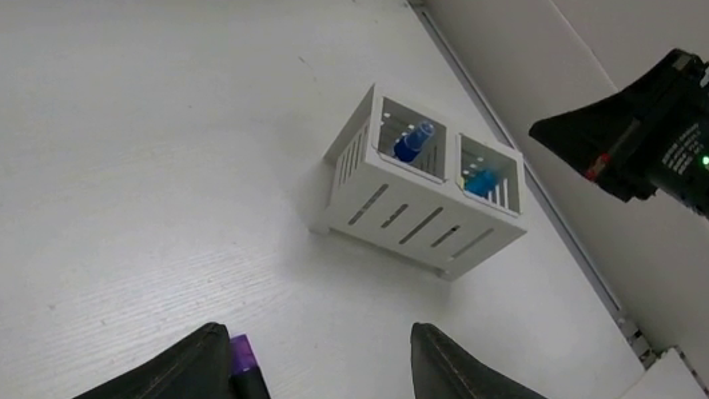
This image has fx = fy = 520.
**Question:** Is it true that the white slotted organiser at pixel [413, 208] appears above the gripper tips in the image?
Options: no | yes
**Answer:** yes

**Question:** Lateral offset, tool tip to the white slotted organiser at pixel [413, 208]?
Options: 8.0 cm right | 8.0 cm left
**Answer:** 8.0 cm right

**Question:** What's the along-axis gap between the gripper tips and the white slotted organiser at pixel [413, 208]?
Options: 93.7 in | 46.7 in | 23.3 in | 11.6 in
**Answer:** 11.6 in

